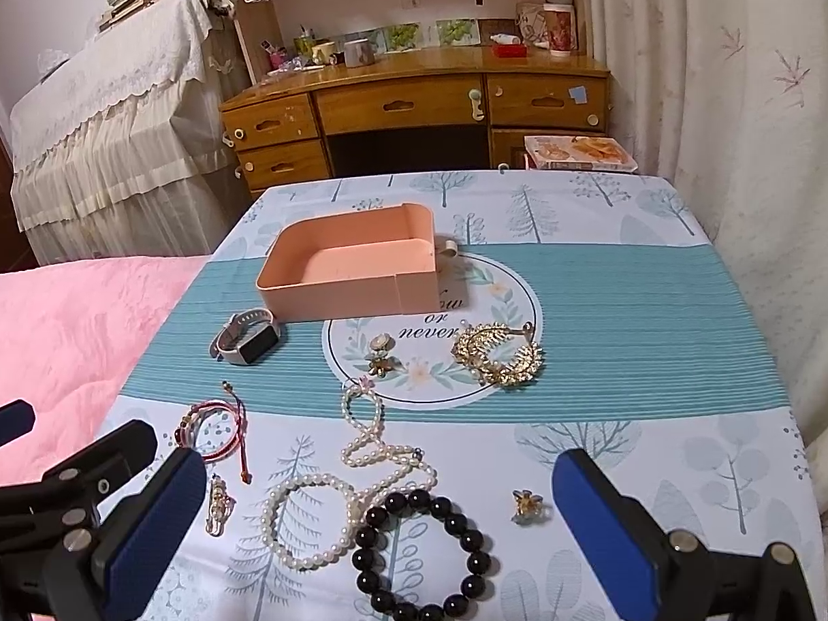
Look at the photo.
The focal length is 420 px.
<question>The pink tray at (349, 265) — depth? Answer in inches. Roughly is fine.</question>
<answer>About 18 in.</answer>
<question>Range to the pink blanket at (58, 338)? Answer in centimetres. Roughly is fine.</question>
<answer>About 73 cm.</answer>
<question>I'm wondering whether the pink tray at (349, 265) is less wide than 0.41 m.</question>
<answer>Yes.</answer>
